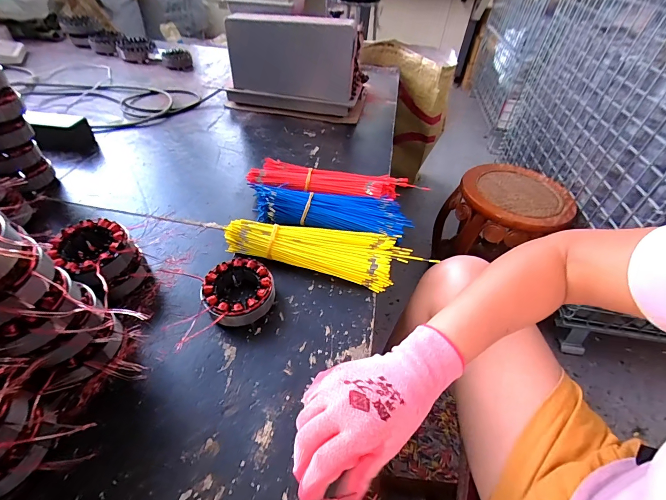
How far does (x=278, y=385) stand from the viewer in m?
0.361

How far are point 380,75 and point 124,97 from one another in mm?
749

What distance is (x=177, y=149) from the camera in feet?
2.285

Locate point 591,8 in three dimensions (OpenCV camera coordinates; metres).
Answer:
(0.807, -0.753, 1.020)

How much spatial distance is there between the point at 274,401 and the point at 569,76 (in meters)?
1.316

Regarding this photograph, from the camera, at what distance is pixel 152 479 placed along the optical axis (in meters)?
0.299

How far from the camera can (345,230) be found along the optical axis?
49.6cm

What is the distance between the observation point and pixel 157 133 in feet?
2.397

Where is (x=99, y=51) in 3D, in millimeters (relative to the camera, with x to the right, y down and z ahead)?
(-760, -646, 1064)

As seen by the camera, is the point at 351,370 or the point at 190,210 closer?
the point at 351,370

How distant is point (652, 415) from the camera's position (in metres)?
0.913

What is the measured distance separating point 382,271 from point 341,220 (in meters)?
0.110

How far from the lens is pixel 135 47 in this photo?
1050mm

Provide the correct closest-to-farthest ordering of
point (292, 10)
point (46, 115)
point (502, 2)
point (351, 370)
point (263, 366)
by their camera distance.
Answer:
point (351, 370)
point (263, 366)
point (46, 115)
point (292, 10)
point (502, 2)

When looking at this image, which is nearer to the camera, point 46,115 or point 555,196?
point 46,115

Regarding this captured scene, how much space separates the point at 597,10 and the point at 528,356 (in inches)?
45.94

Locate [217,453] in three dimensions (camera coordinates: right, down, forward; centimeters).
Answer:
(-11.1, 19.5, 31.4)

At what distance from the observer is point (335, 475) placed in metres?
0.223

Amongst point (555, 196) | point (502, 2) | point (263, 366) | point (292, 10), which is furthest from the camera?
point (502, 2)

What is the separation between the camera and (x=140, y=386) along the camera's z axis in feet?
1.163

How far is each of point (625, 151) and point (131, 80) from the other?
132.2 cm

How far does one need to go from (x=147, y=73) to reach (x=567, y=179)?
4.363 ft

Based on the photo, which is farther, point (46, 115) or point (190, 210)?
point (46, 115)
